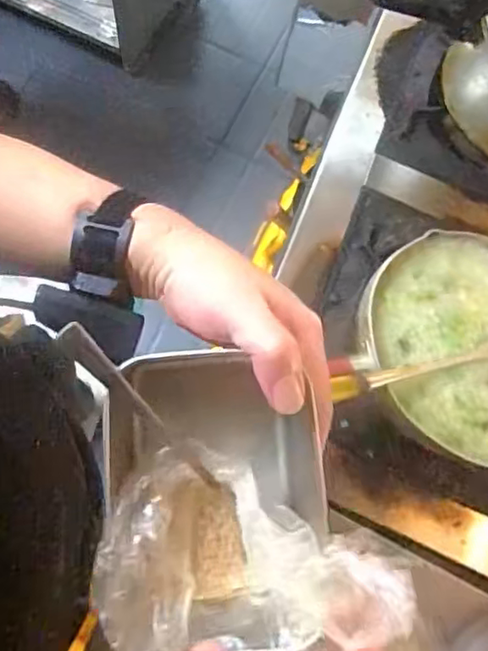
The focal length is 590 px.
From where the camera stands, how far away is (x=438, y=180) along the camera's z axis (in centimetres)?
73.3

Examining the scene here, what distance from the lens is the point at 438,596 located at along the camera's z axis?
66.5 centimetres

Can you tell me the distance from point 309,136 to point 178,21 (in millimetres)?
542

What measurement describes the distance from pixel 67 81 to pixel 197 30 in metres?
0.42

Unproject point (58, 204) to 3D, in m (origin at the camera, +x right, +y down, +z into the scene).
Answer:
(-0.116, -0.077, 0.354)

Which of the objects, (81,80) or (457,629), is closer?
(457,629)

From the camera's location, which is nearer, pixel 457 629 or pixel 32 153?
pixel 32 153

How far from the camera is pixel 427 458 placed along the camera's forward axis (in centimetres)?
68.4

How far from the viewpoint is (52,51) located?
1.53 meters

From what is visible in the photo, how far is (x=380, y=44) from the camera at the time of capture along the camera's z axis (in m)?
0.74

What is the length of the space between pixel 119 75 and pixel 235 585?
4.940 feet

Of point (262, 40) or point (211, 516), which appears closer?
point (211, 516)

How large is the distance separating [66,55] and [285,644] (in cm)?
161.4

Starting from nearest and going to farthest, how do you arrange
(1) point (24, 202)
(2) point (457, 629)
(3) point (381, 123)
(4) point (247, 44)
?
1. (1) point (24, 202)
2. (2) point (457, 629)
3. (3) point (381, 123)
4. (4) point (247, 44)

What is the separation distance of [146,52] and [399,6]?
3.665 ft

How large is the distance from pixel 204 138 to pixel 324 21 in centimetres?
59.3

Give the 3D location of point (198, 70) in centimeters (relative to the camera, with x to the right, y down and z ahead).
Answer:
(-12.3, -71.5, 151.8)

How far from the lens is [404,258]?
2.073 feet

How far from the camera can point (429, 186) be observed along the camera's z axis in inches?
28.88

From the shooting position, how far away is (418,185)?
0.73 metres

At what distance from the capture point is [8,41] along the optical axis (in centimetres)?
151.2

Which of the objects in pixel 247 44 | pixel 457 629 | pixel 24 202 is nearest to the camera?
pixel 24 202

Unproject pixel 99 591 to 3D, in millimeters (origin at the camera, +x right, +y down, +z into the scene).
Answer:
(-68, 114, 312)
